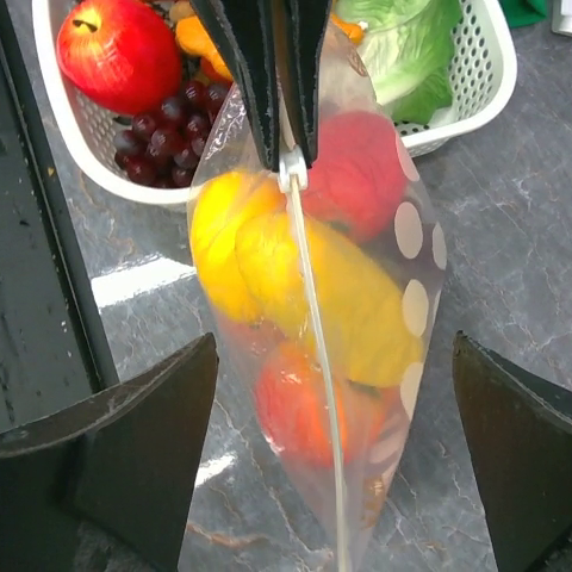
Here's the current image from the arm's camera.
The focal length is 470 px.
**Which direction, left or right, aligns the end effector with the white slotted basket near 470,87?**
Right.

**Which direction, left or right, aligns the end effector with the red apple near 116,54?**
Left.

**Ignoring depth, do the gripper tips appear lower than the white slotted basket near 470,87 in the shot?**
Yes.

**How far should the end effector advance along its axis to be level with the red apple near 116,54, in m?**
0.238m.

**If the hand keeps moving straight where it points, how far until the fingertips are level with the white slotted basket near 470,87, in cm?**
33.4cm.

